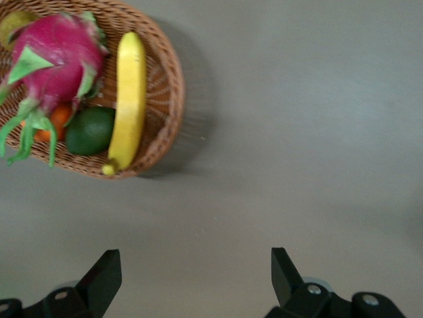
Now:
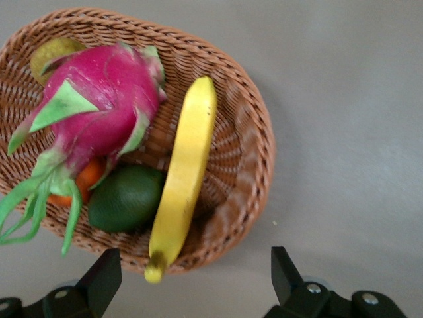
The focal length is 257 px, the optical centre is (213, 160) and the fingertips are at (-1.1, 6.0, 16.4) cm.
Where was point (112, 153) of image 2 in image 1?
[73, 98]
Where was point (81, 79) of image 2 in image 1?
[37, 44]
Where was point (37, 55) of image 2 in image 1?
[1, 28]
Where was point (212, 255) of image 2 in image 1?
[152, 160]
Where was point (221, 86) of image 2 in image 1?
[145, 38]
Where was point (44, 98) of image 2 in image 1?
[13, 61]
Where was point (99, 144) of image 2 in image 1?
[61, 92]
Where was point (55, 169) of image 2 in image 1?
[33, 111]
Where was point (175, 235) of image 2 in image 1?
[125, 148]
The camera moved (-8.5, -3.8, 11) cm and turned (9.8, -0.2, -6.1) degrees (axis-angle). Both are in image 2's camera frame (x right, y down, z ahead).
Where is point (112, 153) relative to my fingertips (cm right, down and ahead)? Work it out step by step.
Same point in image 1: (73, 98)
Lens distortion: small
Without the rotation = (73, 98) rotated by (-9.8, 0.2, 6.1) degrees = (83, 129)
Parallax in x = 83 - 112 = -29 px
Pixels from centre = 83 - 213 = -130 px
Depth = (focal length * move right - pixels from centre * move ahead) / parallax = (257 * (-8.5) - (-130) * 11) / (-29) = (-2184.5 - (-1430)) / (-29) = -754.5 / (-29) = 26.0 cm
Right of the camera = (x - centre x) * depth / focal length = (112 - 213) * 26.0 / 257 = -10.2 cm
Down from the camera = (y - centre y) * depth / focal length = (153 - 160) * 26.0 / 257 = -0.7 cm
From the fingertips = (right, down, depth) - fingertips = (-10.2, -0.7, 26.0) - (-1.1, 6.0, 16.4) = (-9.1, -6.7, 9.6) cm
Would closing now pinch that exact spot? no
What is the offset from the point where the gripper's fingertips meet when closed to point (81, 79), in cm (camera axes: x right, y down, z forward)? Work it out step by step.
Same point in image 1: (37, 44)
Lens distortion: small, but the parallax is too slight for a reliable depth
Depth by eye ~ 21.9 cm
Right of the camera = (x - centre x) * depth / focal length = (81 - 213) * 21.9 / 257 = -11.2 cm
Down from the camera = (y - centre y) * depth / focal length = (79 - 160) * 21.9 / 257 = -6.9 cm
From the fingertips = (right, down, depth) - fingertips = (-11.2, -6.9, 21.9) - (-1.1, 6.0, 16.4) = (-10.1, -12.9, 5.5) cm
Would closing now pinch that exact spot? no
